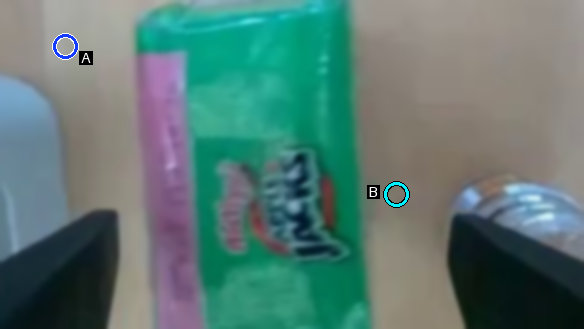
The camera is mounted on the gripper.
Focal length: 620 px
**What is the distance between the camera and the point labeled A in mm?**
229mm

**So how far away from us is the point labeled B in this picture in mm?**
230mm

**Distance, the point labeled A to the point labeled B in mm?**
137mm

